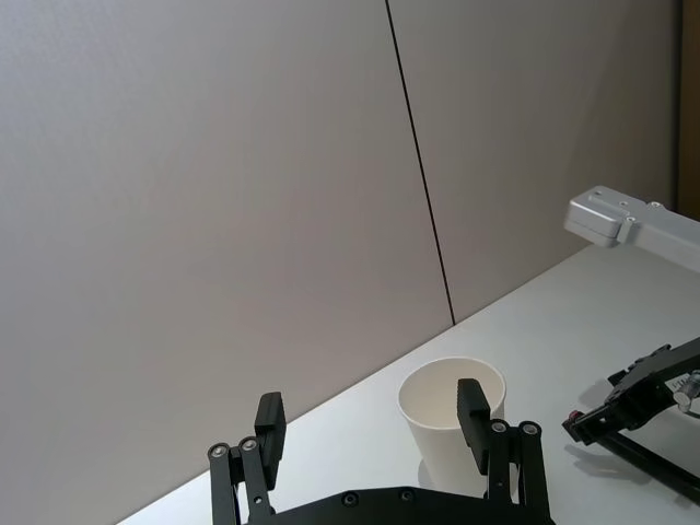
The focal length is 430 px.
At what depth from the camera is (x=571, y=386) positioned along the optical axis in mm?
475

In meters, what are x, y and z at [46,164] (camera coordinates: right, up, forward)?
(-0.265, 0.079, 0.370)

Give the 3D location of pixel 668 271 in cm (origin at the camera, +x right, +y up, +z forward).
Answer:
(47.8, -2.4, 64.4)

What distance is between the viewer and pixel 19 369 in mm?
390

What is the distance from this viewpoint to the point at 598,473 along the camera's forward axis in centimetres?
37.6

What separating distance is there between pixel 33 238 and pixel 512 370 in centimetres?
51.8

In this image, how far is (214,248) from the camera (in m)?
0.456

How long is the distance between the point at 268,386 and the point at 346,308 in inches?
5.24

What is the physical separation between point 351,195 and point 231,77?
18.4cm

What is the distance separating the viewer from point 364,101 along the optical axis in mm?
503

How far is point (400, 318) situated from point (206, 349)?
25.9cm

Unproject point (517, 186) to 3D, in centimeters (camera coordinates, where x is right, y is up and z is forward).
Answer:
(25.1, 10.5, 64.9)

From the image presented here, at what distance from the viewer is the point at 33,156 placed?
365 millimetres

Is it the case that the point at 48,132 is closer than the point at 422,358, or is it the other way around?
the point at 48,132

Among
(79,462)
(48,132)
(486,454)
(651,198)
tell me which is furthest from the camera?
(651,198)

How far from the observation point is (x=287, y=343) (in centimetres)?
52.0

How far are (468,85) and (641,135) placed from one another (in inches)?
16.36

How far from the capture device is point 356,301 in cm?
55.5

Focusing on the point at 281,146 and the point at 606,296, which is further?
the point at 606,296

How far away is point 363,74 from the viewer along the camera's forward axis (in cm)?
49.6

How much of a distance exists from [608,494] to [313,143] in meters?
0.434

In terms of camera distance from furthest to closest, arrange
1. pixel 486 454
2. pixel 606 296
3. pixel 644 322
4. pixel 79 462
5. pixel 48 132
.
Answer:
pixel 606 296, pixel 644 322, pixel 79 462, pixel 48 132, pixel 486 454

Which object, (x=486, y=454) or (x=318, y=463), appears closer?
(x=486, y=454)
